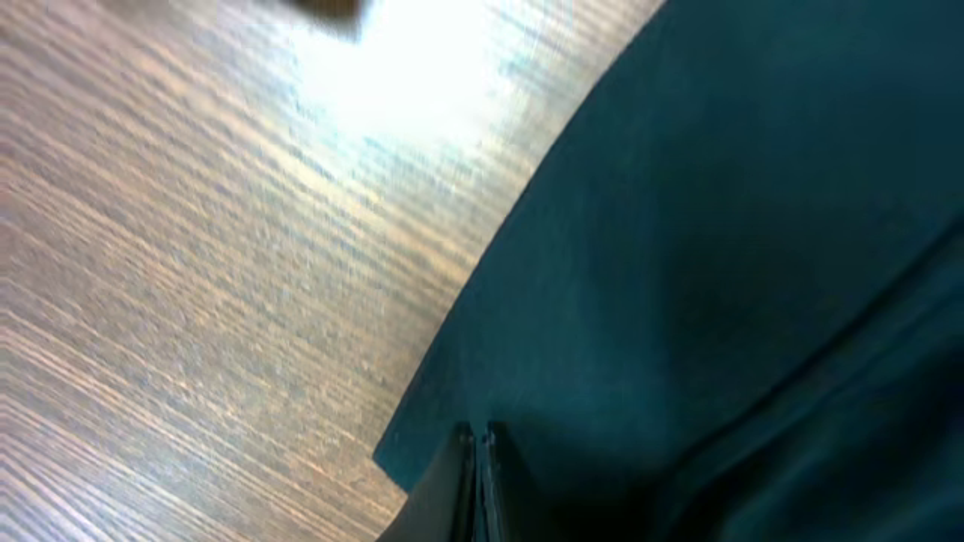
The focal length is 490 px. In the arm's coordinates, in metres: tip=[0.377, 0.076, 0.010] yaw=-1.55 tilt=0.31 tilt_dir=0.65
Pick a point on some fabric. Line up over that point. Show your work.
Fabric: pixel (701, 333)
Where the gripper would land: (491, 406)
Error right in the picture ~ 0.042 m
Error up in the picture ~ 0.020 m
Picture right, in the arm's axes = (cos(yaw), sin(yaw)) = (cos(-1.55), sin(-1.55)) = (0.021, -1.000)
Picture up, in the arm's axes = (-sin(yaw), cos(yaw)) = (1.000, 0.021)
Move = error right * picture right + error up * picture up = 0.042 * (0.021, -1.000) + 0.020 * (1.000, 0.021) = (0.021, -0.042) m
New position = tip + move = (0.377, 0.076) + (0.021, -0.042) = (0.398, 0.034) m
Length of the move = sqrt(0.021**2 + (-0.042)**2) = 0.047 m
Lined up before the move (within 0.02 m)? 0.047 >= 0.02, so no
